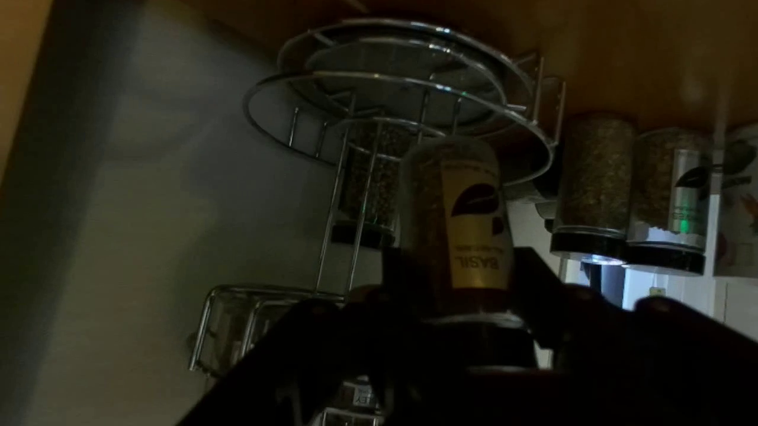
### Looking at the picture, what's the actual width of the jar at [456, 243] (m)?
0.038 metres

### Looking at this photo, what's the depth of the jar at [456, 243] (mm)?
146 millimetres

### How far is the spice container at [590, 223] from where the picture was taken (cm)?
25.8 centimetres

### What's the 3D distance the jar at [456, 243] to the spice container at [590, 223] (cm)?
15.0 centimetres

